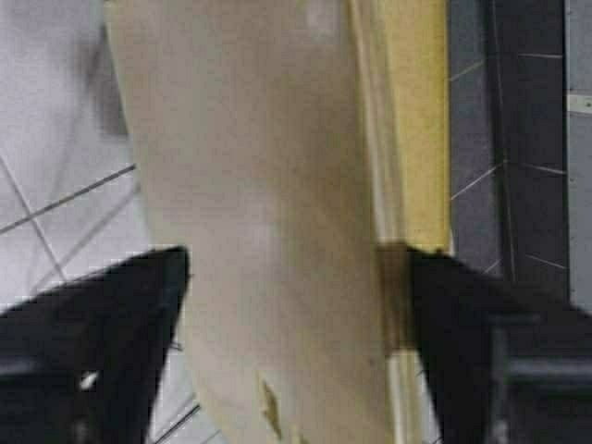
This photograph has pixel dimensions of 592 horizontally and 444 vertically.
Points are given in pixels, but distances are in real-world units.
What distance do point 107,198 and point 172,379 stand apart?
342 millimetres

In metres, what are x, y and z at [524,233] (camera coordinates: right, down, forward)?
(0.584, -0.019, 1.545)

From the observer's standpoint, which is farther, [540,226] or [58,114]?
[540,226]

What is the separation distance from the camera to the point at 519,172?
1.464 metres

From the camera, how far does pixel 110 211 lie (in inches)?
35.65

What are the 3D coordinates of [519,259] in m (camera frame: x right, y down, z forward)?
(0.586, 0.048, 1.587)

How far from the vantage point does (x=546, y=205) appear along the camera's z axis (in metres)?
1.452

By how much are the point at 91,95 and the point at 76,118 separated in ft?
0.124

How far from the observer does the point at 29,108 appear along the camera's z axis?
80.2 cm

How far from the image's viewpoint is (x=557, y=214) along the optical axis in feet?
4.706

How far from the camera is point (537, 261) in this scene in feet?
5.115

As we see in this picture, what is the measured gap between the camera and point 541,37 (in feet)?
4.078

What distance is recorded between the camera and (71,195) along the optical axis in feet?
2.842

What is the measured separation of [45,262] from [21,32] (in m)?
0.309

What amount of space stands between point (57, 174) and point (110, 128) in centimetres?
9.8

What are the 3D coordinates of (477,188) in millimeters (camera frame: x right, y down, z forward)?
(434, -124, 1442)

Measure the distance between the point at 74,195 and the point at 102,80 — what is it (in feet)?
0.542

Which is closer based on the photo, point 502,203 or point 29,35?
point 29,35

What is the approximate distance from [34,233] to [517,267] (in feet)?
3.927

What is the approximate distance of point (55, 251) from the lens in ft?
2.866

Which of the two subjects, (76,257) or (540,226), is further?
(540,226)
